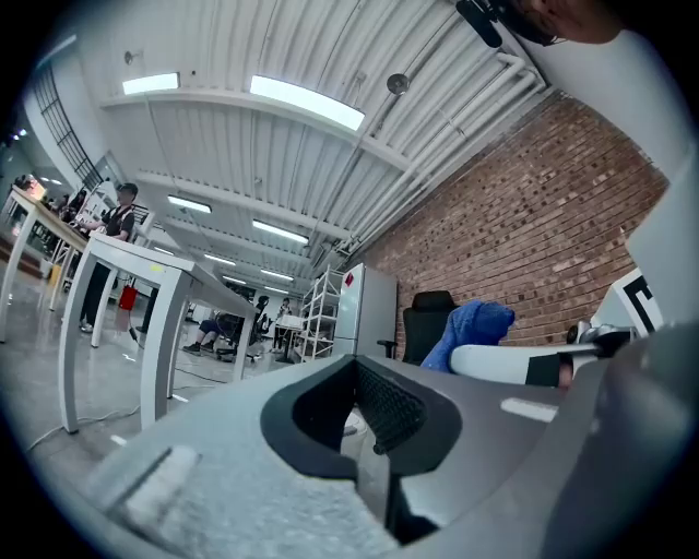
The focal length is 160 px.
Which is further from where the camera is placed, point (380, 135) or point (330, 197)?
point (330, 197)

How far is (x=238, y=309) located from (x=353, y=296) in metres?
1.223

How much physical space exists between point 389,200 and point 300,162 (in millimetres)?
1405

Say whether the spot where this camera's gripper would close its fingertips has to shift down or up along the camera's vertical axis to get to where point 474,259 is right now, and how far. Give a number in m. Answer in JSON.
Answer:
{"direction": "up", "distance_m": 0.188}

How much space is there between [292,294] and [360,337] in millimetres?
3854

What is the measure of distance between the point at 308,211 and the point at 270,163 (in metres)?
1.127

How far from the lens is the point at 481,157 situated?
1.222 meters

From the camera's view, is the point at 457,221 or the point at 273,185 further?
the point at 273,185

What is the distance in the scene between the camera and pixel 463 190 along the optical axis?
4.603ft

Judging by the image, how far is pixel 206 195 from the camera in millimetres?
2365

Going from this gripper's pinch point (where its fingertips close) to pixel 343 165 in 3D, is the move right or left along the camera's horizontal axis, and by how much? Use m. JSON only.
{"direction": "left", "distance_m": 0.135}

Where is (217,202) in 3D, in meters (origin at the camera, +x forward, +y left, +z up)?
(2.813, 2.896, 1.575)

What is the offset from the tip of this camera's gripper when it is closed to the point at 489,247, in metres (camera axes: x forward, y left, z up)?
(0.964, -1.070, 0.276)

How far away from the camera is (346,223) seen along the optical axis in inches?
127.32

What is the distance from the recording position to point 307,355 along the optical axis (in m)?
3.227

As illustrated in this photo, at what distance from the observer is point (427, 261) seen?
5.542ft

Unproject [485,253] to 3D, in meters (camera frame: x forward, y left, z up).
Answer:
(1.100, -1.052, 0.172)

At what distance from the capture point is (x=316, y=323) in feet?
11.219

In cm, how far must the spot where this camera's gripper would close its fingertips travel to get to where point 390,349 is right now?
104.6

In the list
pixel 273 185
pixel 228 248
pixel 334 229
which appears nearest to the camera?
pixel 273 185

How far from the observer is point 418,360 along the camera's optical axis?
1.050 m

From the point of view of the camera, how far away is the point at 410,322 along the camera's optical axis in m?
1.291

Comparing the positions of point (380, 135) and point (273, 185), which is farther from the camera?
point (273, 185)

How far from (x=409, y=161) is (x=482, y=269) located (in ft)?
5.263

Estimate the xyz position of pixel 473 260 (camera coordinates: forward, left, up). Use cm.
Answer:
(119.1, -100.0, 12.6)

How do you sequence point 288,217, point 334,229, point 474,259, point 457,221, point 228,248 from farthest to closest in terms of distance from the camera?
1. point 228,248
2. point 334,229
3. point 288,217
4. point 457,221
5. point 474,259

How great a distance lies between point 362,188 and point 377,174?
350 mm
